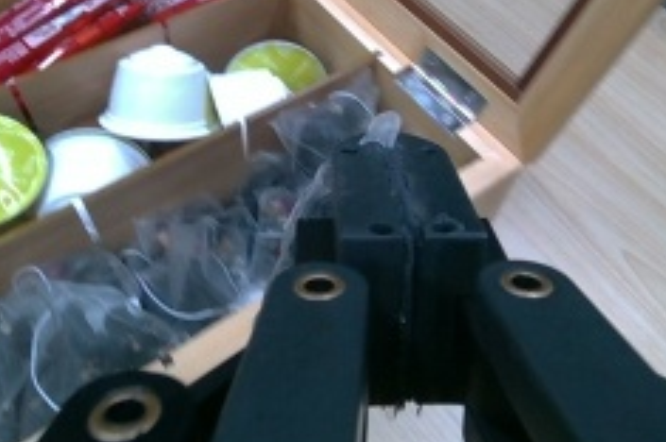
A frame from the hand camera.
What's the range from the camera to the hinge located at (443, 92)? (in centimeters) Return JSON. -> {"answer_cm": 26.3}
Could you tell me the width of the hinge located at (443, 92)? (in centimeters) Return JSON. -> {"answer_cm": 1.9}
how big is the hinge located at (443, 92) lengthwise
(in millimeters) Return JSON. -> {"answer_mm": 36}
